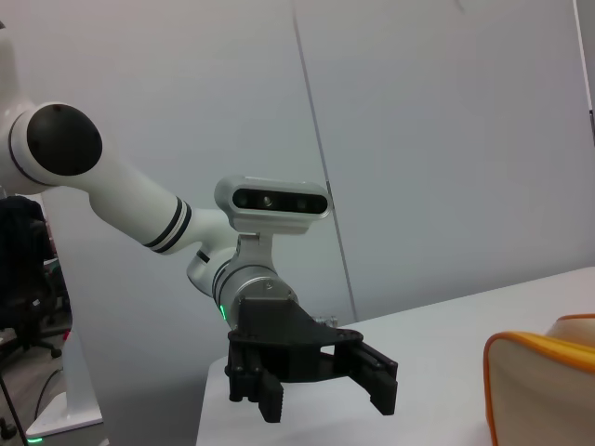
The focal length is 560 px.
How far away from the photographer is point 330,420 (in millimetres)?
594

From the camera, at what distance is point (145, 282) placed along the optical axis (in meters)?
0.843

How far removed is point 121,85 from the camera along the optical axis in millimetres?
815

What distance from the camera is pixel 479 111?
2.847ft

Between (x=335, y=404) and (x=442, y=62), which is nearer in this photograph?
(x=335, y=404)

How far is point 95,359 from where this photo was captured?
0.853 meters

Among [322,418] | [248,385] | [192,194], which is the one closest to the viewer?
[248,385]

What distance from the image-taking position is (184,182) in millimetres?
843

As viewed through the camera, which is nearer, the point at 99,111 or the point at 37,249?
the point at 99,111

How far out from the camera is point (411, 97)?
857 millimetres

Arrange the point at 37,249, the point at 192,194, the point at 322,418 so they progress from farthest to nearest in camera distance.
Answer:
the point at 37,249 → the point at 192,194 → the point at 322,418

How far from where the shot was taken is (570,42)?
86.4 centimetres

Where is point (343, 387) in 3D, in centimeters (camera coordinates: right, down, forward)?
(4.6, 19.1, 65.8)

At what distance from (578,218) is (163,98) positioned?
0.667m

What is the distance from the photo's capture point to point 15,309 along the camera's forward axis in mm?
2879

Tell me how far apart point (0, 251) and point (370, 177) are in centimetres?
247.9

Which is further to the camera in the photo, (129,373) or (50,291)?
(50,291)

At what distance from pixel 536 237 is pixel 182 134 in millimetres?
573

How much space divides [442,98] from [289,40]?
24.6 centimetres

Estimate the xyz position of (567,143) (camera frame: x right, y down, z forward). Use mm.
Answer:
(409, -126, 882)

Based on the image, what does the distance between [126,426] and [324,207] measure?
23.06 inches

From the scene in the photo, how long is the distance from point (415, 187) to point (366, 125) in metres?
0.122

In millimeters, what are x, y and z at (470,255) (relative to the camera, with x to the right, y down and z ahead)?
(265, 49, 897)
